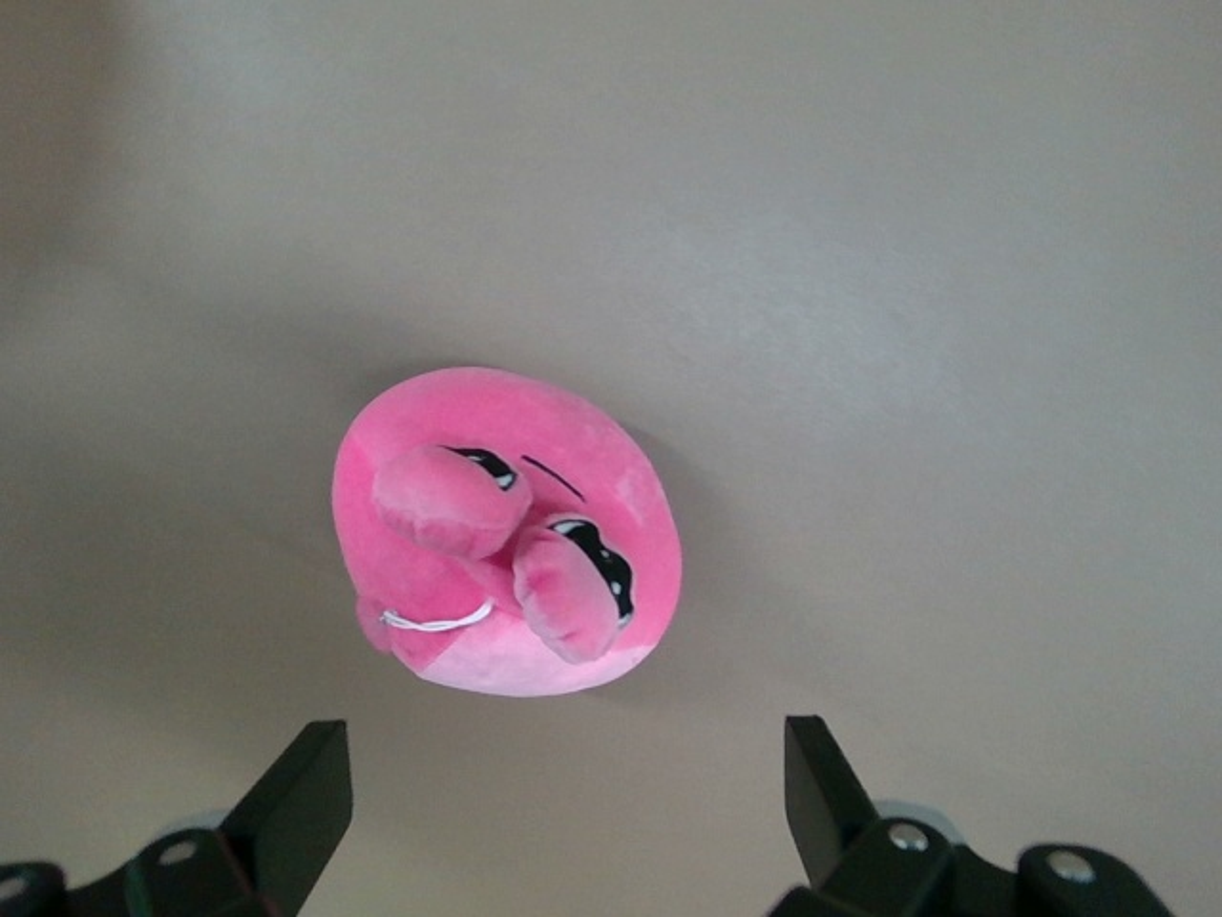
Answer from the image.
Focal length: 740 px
> Is the toy's width under 100 millimetres?
No
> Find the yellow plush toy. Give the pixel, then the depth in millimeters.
I don't see any yellow plush toy in this image.
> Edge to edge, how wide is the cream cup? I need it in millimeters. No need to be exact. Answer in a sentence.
This image doesn't seem to have a cream cup in it.
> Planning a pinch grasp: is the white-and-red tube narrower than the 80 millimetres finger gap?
This photo doesn't show any white-and-red tube.
